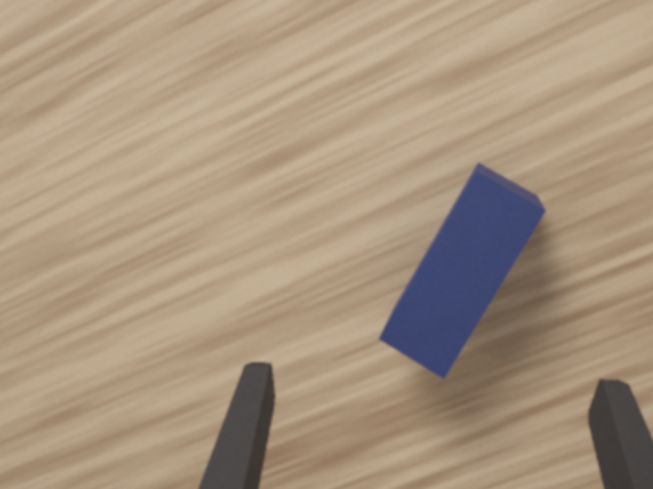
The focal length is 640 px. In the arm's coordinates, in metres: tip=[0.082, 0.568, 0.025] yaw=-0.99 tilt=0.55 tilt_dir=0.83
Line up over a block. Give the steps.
Block: at (462, 270)
Going straight down, the gripper lands at: (457, 271)
Offset right in the image ≈ 0.002 m
Offset up in the image ≈ 0.001 m
Image right, in the arm's axes = (cos(yaw), sin(yaw)) = (cos(-0.99), sin(-0.99)) = (0.549, -0.836)
Image up, in the arm's axes = (-sin(yaw), cos(yaw)) = (0.836, 0.549)
Move = offset right * image right + offset up * image up = 0.002 * (0.549, -0.836) + 0.001 * (0.836, 0.549) = (0.002, -0.001) m
Goal = tip + move = (0.082, 0.568) + (0.002, -0.001) = (0.084, 0.567) m
Length of the move = sqrt(0.002^2 + (-0.001)^2) = 0.002 m
Lined up before the move (within 0.02 m)? 0.002 < 0.02, so yes
